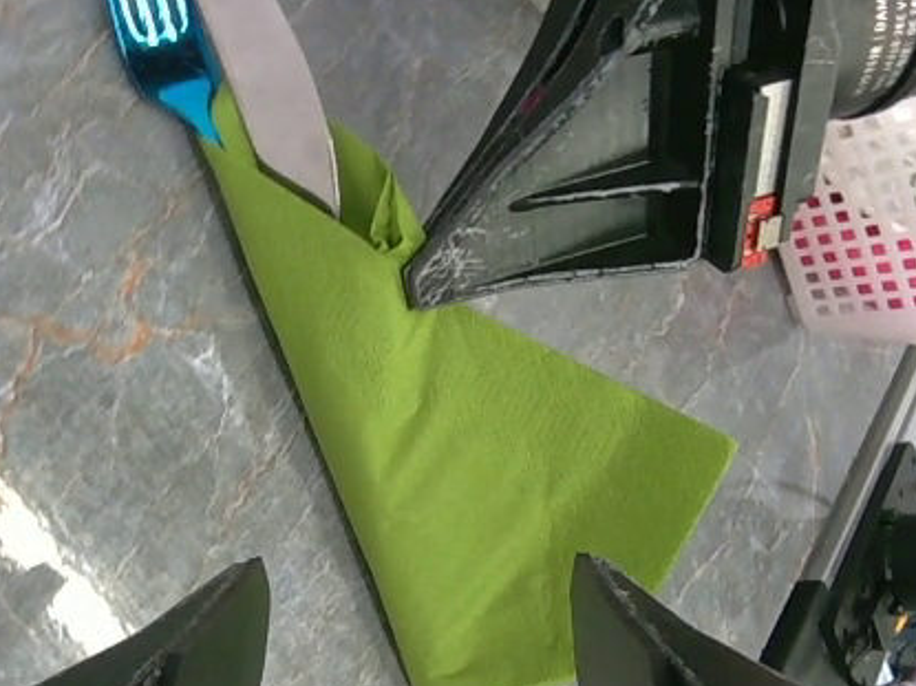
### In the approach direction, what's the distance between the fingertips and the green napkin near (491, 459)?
9 cm

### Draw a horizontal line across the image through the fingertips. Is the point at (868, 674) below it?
yes

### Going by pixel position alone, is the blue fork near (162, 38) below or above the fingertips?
above

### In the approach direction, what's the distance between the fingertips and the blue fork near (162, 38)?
15 cm

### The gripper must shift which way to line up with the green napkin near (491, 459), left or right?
right

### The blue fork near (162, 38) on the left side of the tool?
yes

